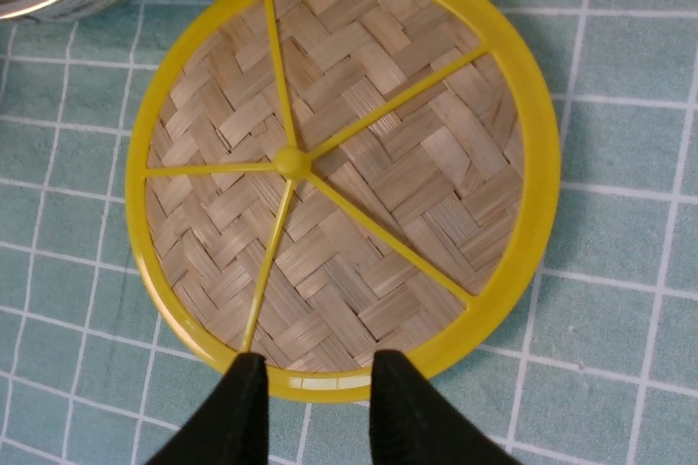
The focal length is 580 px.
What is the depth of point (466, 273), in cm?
25.8
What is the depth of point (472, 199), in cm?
25.9
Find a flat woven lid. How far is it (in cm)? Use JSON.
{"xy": [320, 197], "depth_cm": 27.5}
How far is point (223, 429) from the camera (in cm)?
8.6
